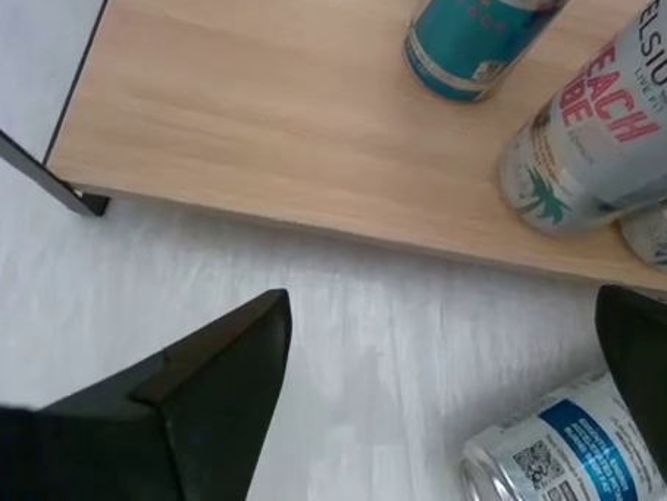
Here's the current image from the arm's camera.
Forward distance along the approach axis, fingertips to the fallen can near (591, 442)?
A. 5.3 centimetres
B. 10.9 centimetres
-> A. 5.3 centimetres
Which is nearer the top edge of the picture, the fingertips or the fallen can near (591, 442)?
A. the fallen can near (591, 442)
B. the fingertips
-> B. the fingertips
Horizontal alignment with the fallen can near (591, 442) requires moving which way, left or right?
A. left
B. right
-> B. right
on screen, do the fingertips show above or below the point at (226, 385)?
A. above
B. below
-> A. above
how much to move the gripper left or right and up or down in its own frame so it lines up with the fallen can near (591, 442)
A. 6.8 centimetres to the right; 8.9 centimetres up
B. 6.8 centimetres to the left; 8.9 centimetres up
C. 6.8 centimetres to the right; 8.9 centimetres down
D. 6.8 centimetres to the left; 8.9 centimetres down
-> C. 6.8 centimetres to the right; 8.9 centimetres down
